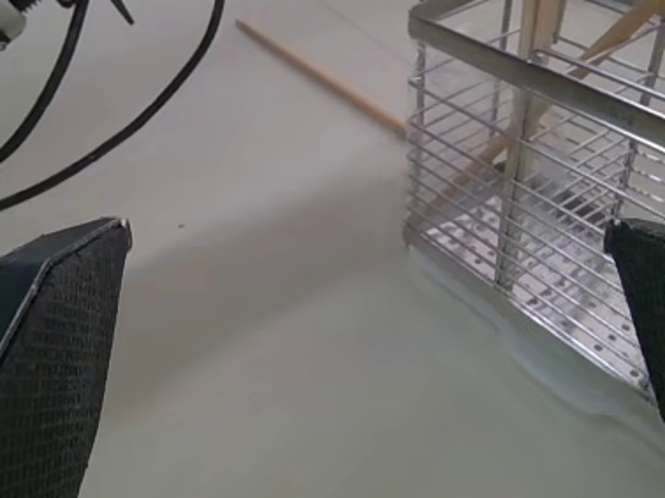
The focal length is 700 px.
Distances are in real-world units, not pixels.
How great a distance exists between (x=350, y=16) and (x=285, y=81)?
0.417 feet

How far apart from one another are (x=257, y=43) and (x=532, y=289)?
32.9 centimetres

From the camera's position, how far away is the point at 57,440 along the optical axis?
0.072 m

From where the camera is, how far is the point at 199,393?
0.312m

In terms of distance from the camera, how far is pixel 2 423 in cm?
6.1

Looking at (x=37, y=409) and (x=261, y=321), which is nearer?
(x=37, y=409)

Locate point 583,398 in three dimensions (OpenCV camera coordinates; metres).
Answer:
(0.106, 0.063, 0.312)

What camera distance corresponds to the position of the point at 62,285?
0.245 ft

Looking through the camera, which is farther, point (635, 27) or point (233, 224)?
point (233, 224)

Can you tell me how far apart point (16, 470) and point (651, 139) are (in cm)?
21.0

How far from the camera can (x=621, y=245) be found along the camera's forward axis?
0.342 feet

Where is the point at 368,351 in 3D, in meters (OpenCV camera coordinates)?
(0.016, 0.047, 0.332)

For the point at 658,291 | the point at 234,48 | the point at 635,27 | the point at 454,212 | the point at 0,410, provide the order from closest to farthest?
the point at 0,410 → the point at 658,291 → the point at 635,27 → the point at 454,212 → the point at 234,48

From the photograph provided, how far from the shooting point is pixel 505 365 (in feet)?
1.068

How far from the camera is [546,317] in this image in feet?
1.093

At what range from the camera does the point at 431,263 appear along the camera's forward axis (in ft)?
1.225

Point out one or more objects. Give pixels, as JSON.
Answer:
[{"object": "basket", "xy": [620, 190]}]
